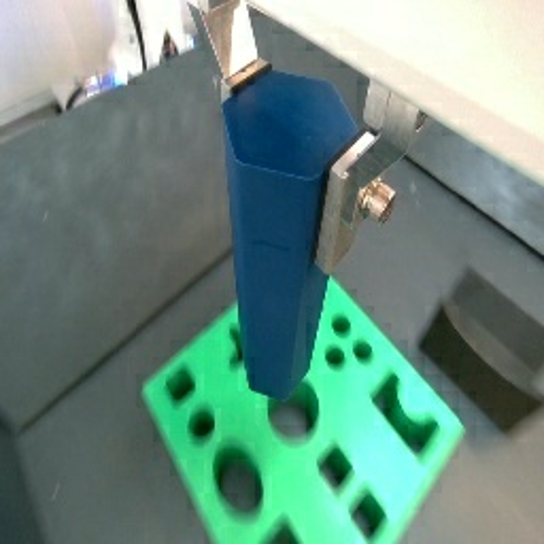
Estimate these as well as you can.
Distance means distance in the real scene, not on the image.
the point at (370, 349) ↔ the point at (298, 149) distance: 11.5 inches.
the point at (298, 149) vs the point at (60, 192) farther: The point at (60, 192).
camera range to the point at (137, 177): 16.7 inches.
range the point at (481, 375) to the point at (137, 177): 17.6 inches.
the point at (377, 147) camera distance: 4.2 inches.
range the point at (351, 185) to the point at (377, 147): 0.5 inches.
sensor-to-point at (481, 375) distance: 14.5 inches.
